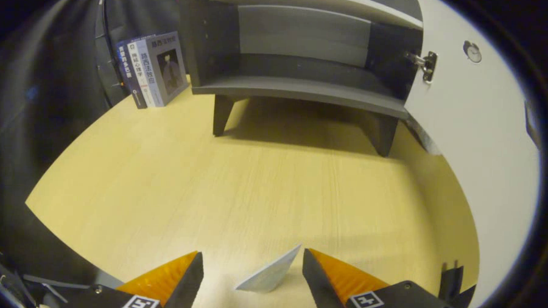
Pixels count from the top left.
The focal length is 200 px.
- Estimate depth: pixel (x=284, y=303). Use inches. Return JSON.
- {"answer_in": 6.3}
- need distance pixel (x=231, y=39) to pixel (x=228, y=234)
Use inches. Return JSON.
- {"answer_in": 18.5}
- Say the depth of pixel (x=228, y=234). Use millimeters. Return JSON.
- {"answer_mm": 228}
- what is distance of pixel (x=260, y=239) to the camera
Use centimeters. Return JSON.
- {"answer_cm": 22.3}
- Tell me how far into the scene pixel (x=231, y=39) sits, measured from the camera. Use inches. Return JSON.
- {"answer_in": 15.7}
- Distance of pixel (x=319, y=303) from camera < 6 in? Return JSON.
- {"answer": true}
